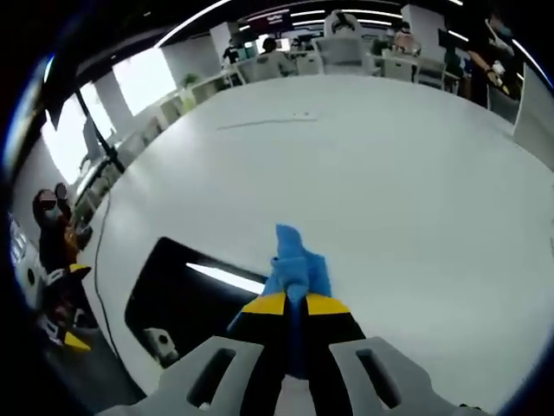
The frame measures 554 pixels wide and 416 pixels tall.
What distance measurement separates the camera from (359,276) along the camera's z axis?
0.519ft

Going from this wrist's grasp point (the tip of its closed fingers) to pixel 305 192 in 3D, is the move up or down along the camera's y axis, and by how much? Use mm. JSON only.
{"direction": "up", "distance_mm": 81}

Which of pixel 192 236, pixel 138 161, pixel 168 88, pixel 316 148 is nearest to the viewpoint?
pixel 192 236

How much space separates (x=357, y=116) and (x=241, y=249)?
0.368m

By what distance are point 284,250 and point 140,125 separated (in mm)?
5091

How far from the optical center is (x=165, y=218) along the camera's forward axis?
0.876 ft

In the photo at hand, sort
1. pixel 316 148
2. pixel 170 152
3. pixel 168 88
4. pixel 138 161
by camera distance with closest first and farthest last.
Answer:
pixel 316 148 < pixel 170 152 < pixel 138 161 < pixel 168 88

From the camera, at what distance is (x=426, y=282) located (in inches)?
5.27

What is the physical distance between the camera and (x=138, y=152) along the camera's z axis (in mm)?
3050

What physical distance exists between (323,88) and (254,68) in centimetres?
154.2

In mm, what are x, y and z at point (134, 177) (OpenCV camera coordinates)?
(-500, -117, 440)

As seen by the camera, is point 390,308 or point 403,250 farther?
point 403,250

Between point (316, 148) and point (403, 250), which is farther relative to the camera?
point (316, 148)

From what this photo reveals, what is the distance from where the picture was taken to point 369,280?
153mm

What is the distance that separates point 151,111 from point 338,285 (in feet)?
17.105

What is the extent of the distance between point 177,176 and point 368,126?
16.39 inches

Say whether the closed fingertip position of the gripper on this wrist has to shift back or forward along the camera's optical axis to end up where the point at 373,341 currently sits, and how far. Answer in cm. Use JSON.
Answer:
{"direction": "back", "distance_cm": 7.6}

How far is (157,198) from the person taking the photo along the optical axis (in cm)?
31.4

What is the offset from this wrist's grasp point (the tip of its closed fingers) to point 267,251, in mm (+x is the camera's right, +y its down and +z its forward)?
(-32, -13, 67)

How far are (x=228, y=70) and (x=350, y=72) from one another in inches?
123.21

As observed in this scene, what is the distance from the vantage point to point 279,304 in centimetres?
9.0

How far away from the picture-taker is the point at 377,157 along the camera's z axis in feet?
0.835

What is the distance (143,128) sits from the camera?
122.33 inches

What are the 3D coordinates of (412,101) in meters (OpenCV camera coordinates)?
(0.401, -0.351, 0.393)

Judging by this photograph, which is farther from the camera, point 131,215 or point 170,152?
point 170,152

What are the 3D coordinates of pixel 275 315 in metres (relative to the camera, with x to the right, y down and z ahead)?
(-0.005, 0.051, 0.080)

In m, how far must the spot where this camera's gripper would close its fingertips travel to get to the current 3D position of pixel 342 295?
0.052
